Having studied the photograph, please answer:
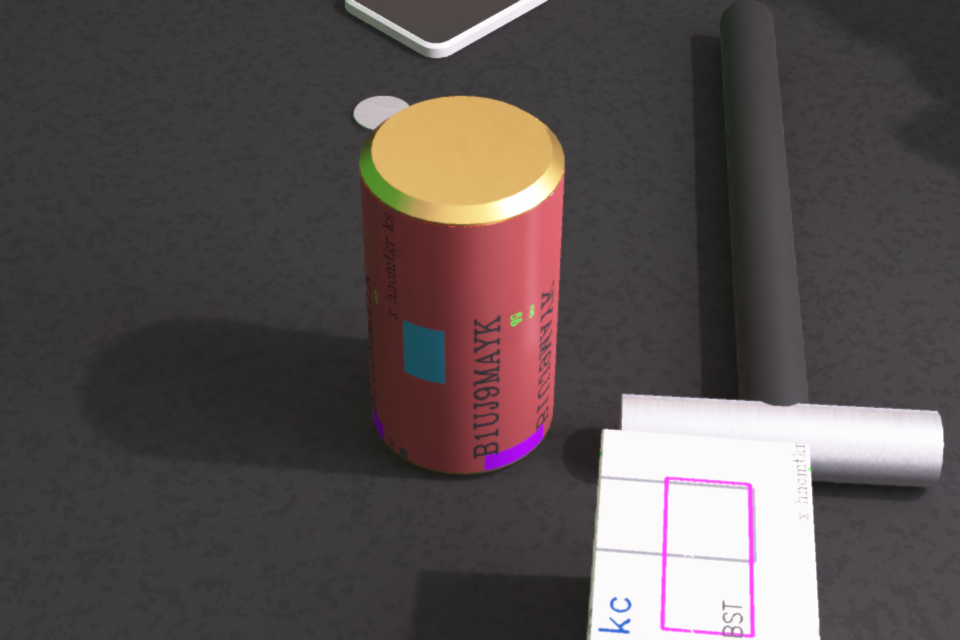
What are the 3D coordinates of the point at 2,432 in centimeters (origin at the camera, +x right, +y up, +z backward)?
(-17.3, -4.1, -63.6)

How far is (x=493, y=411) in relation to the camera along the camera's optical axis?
59.8cm

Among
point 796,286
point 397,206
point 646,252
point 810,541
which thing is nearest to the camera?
point 810,541

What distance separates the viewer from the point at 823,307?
688 mm

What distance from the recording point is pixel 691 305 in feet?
2.26

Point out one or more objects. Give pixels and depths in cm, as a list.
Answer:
- hammer (777, 304): 65.1 cm
- can (462, 281): 55.5 cm

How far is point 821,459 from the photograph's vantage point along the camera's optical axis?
60.4cm

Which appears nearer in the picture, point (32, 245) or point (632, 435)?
point (632, 435)

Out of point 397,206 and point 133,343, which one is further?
point 133,343

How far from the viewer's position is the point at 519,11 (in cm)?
83.6

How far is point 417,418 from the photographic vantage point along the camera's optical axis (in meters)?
0.60

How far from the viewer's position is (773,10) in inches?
33.26

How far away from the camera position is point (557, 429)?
639mm

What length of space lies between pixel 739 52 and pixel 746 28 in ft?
0.06

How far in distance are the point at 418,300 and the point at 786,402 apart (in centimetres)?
14.1

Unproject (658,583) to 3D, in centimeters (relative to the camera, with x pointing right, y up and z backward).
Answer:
(5.0, -7.4, -49.4)

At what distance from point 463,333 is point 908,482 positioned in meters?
0.17

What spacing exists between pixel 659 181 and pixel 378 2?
178mm
